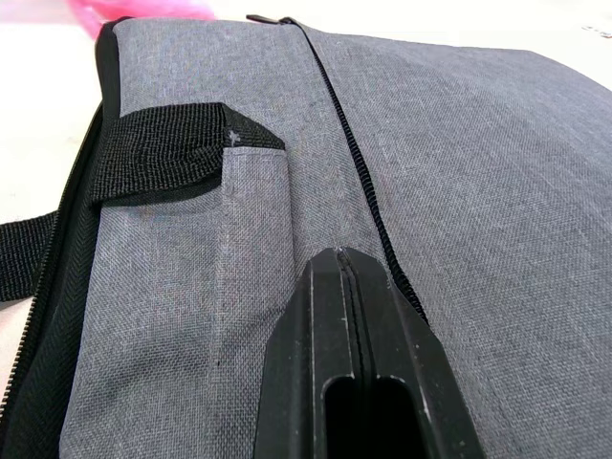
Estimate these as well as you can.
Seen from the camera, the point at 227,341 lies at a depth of 8 centimeters.
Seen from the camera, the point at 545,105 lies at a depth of 15 centimeters.
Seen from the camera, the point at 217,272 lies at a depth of 9 centimeters.
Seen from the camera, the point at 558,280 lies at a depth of 10 centimeters.
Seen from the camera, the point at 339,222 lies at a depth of 10 centimeters.
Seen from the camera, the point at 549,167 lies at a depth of 12 centimeters.
